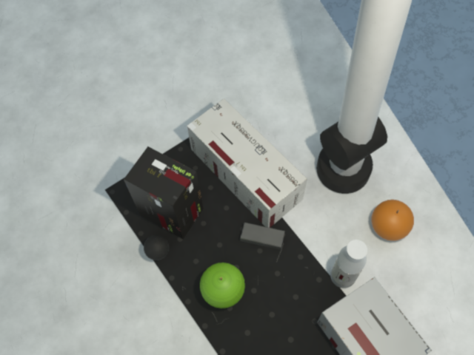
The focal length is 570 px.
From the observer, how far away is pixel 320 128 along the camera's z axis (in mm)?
1093

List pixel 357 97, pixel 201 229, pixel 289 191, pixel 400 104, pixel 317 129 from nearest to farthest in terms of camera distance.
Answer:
pixel 357 97 < pixel 289 191 < pixel 201 229 < pixel 317 129 < pixel 400 104

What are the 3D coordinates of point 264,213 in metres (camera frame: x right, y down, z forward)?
(0.046, 0.060, 0.956)

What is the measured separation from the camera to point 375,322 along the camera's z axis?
859mm

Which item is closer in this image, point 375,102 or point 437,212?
point 375,102

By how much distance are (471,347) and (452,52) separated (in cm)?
152.7

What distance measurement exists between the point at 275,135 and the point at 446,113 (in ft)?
3.906

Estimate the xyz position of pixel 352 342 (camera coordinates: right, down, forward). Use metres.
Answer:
(0.170, 0.243, 0.847)

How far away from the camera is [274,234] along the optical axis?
984 millimetres

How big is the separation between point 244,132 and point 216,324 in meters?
0.324

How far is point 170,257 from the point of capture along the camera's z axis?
38.84 inches

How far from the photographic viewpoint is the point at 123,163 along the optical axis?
1069 millimetres

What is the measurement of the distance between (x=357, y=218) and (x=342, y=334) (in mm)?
234

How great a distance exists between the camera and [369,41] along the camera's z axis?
70.6 centimetres

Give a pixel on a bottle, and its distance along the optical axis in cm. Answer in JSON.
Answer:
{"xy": [349, 264], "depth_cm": 86.0}

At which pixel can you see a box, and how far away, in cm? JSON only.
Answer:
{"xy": [246, 163], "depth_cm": 96.2}

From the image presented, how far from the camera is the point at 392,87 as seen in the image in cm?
211.0

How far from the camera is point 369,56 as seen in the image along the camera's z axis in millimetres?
727

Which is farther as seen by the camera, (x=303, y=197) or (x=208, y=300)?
(x=303, y=197)
